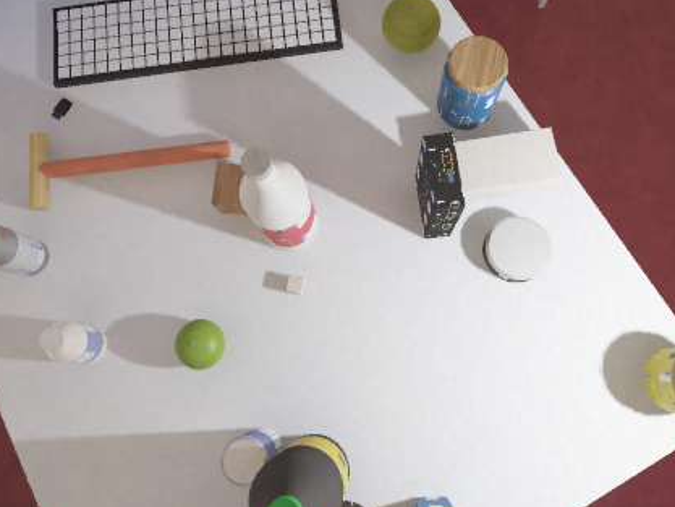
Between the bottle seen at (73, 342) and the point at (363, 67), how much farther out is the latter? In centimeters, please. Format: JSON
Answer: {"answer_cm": 13.8}
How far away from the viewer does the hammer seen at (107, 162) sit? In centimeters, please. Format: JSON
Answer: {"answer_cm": 98.2}
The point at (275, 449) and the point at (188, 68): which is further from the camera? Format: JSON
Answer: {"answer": "point at (188, 68)"}
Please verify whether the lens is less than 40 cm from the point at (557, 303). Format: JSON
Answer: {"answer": false}
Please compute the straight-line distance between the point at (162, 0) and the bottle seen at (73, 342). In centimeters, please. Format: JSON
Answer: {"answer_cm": 51.8}
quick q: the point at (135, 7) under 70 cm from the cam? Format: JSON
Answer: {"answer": false}
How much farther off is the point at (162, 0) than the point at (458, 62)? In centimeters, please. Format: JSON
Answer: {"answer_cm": 17.9}
